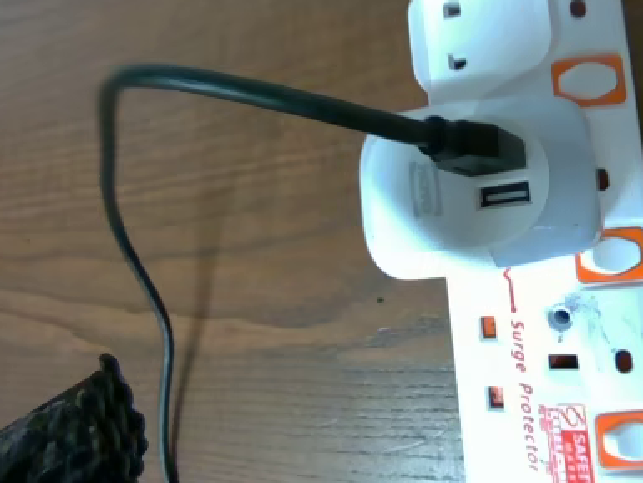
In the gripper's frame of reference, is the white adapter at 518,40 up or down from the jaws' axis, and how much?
It's 4.7 cm up.

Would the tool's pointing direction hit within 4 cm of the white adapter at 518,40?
no

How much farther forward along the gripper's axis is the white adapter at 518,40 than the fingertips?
10.6 cm more.

